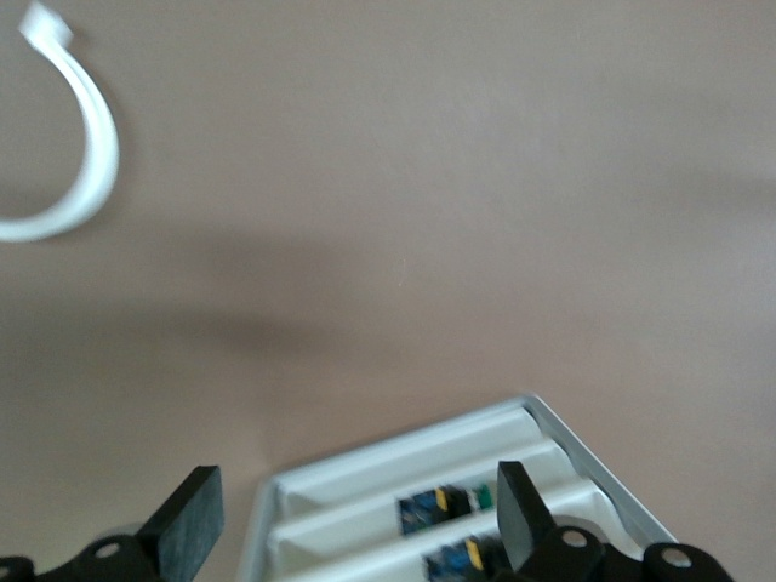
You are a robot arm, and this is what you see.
> how much distance between gripper fingers and the white curved strip near (102, 146)
Answer in inches. Roughly is fine.
My estimate: 14 in.
> Is the drawer near (388, 464) positioned less than 20 in from the arm's fingertips? True or false?
true
